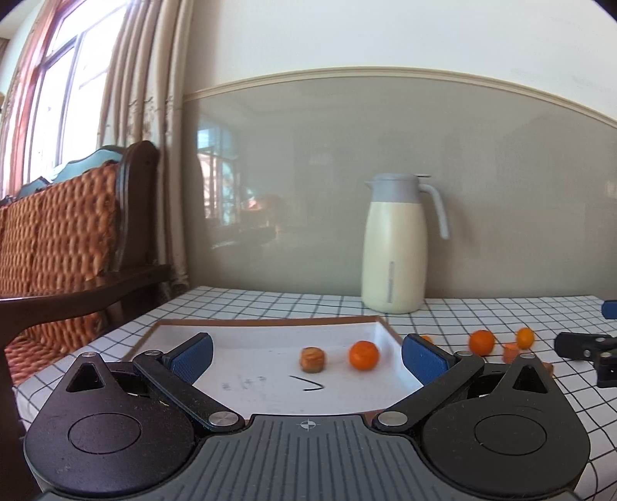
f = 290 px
Along the image's vertical axis, the cream thermos jug is displaced from the shallow white tray at (255, 357) in this direction: up.
The shallow white tray at (255, 357) is placed, relative to the cream thermos jug, to the left in this shot.
Carrying the shallow white tray at (255, 357) to the small orange at (363, 353) means a horizontal move to the right in the frame.
In distance from the camera, the cream thermos jug compared with the small orange at (363, 353) is farther.
the on-screen vertical direction for getting the small orange at (363, 353) to the cream thermos jug is up
